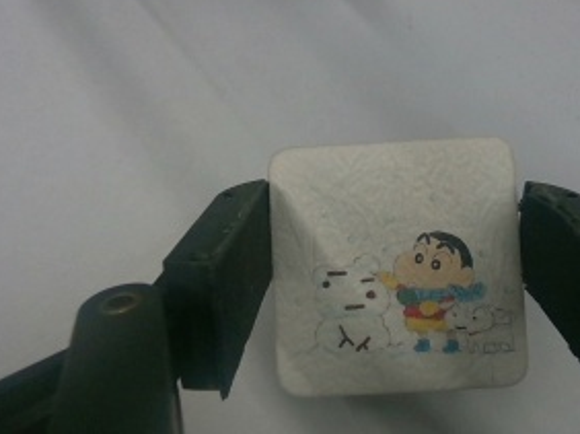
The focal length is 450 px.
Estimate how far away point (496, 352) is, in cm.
8.4
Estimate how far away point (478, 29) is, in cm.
17.1
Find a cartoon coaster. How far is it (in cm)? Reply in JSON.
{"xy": [395, 212], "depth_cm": 8.9}
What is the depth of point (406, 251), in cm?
8.7
